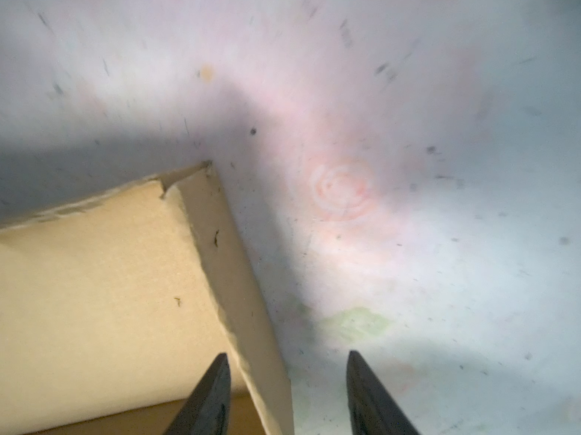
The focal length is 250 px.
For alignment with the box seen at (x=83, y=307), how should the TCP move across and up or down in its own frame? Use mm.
130 to the left; 33 down
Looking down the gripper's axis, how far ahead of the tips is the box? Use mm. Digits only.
63
